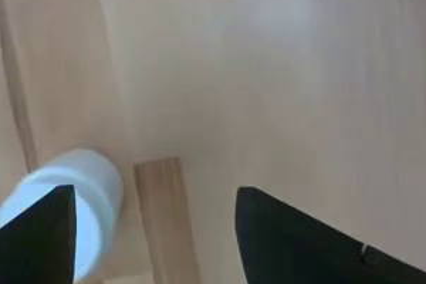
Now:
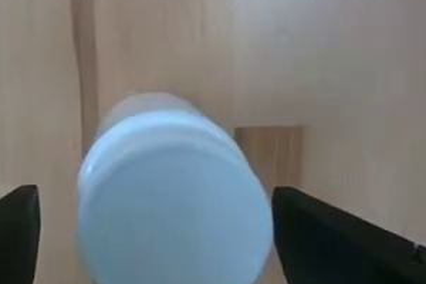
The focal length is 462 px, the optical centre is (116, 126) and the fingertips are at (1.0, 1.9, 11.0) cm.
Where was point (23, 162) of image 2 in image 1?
out of view
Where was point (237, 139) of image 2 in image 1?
[136, 174]
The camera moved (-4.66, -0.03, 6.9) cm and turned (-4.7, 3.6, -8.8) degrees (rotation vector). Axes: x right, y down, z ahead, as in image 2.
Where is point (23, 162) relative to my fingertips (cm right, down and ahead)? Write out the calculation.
Match in image 1: out of view, so can't triangulate
Estimated depth ≈ 15.7 cm
Right of the camera = (x − centre x) × depth / focal length = (23 − 116) × 15.7 / 462 = -3.2 cm
Down from the camera = (y − centre y) × depth / focal length = (162 − 126) × 15.7 / 462 = 1.2 cm
Offset = (right, down, depth) − fingertips = (-3.2, 1.2, 15.7) − (1.0, 1.9, 11.0) = (-4.2, -0.7, 4.7) cm
Between the fingers? no
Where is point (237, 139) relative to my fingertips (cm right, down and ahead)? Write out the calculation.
Match in image 1: (136, 174)
Lens distortion: small
Without the rotation = (136, 174) rotated by (4.7, -3.6, 8.8) degrees = (102, 136)
Parallax in x = 102 − 237 = -135 px
Pixels from centre = 102 − 116 = -14 px
Depth = (focal length × move right − pixels from centre × move ahead) / parallax = (462 × (-4.66) − (-14) × 6.9) / (-135) = (-2152.92 − (-96.6)) / (-135) = -2056.32 / (-135) = 15.2 cm
Right of the camera = (x − centre x) × depth / focal length = (237 − 116) × 15.2 / 462 = 4.0 cm
Down from the camera = (y − centre y) × depth / focal length = (139 − 126) × 15.2 / 462 = 0.4 cm
Offset = (right, down, depth) − fingertips = (4.0, 0.4, 15.2) − (1.0, 1.9, 11.0) = (3.0, -1.5, 4.2) cm
Between the fingers? no
